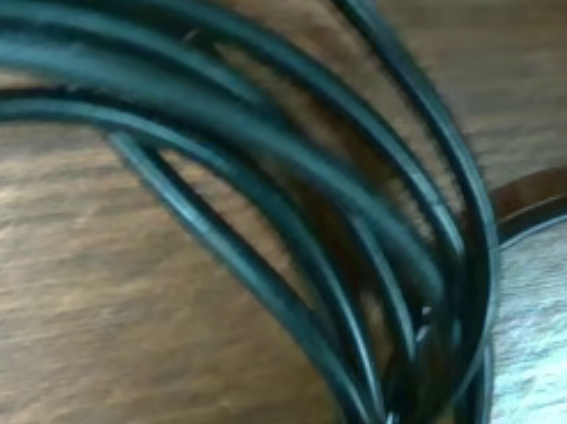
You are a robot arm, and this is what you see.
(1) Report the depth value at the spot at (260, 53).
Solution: About 0.084 metres.
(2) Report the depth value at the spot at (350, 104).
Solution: About 0.087 metres.
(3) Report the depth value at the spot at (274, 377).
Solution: About 0.099 metres.
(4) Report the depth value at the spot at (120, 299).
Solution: About 0.092 metres.
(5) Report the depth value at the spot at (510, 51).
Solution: About 0.094 metres.
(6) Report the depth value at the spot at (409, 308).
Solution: About 0.095 metres.
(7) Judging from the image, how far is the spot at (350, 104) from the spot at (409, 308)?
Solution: About 0.028 metres.
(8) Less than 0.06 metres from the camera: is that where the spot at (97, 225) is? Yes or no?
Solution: No.
